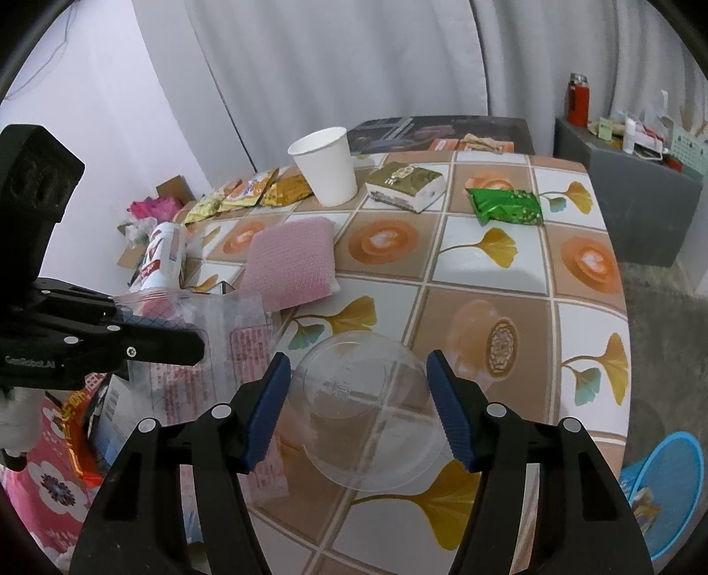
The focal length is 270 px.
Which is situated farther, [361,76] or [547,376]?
[361,76]

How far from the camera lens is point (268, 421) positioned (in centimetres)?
8.1

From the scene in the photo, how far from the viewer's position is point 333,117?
0.93m

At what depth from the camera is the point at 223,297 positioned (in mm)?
125

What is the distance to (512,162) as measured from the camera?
0.896ft

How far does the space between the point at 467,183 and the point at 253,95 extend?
114.5cm

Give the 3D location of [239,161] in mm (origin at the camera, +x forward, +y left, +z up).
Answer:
(1133, 604, 638)

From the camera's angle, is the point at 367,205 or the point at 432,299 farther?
the point at 367,205

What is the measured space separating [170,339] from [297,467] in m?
0.10

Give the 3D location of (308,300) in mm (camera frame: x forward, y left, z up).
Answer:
(203, 40, -7)

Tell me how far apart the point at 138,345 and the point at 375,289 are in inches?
6.62

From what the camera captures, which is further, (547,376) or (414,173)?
(414,173)

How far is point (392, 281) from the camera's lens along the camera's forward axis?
21.5 cm

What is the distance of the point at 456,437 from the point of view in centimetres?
7.4

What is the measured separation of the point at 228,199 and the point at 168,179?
1050 mm

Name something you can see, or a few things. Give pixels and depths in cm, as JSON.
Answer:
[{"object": "green wrapper", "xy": [507, 206], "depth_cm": 21.1}, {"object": "desk", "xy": [584, 305], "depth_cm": 15.0}]

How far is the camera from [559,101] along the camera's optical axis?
549 mm

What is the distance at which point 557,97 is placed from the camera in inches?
21.16
